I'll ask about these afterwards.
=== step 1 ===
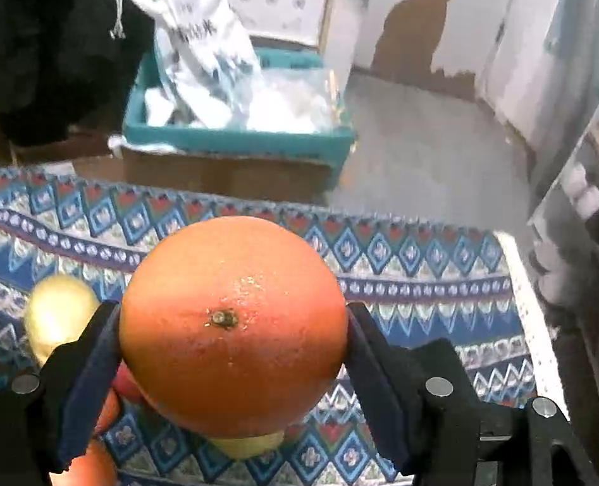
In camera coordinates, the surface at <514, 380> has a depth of 13 inches.
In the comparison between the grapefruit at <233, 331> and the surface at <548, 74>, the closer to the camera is the grapefruit at <233, 331>.
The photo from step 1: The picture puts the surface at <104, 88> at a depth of 24 inches.
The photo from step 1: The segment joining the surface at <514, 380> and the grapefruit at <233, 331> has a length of 14 inches.
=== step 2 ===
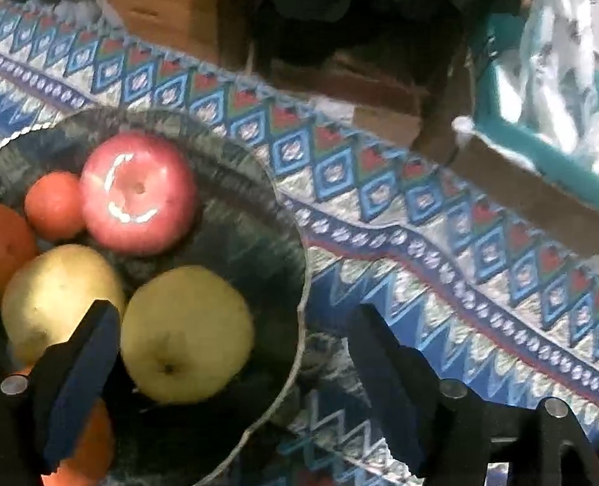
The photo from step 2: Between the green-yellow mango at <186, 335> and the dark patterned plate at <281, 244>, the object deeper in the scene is the dark patterned plate.
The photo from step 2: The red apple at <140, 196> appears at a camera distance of 8 inches.
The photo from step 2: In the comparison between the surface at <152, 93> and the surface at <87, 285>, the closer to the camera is the surface at <87, 285>.
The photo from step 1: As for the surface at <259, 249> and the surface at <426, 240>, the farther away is the surface at <426, 240>.
